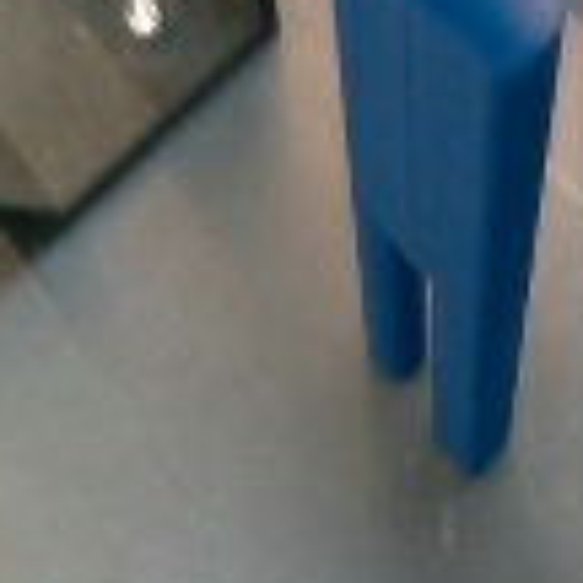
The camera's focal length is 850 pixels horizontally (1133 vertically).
Next: the point at <267, 283> or the point at <526, 558>, which is closer to the camera?
point at <526, 558>
Next: the point at <326, 429> or the point at <434, 224>, which is closer to the camera?
point at <434, 224>
Can you tell how far the point at <51, 337> is from the camera, in centimetres? Round it.
22
Depth to the point at <40, 67>, please. In centimetres, please. Round it.
25
So how far away from us is the point at <51, 283> in this picture, in centimetres? Round it.
23
Between the point at <434, 224> and the point at <51, 337>, how far is it, in centimetres? Round it.
12
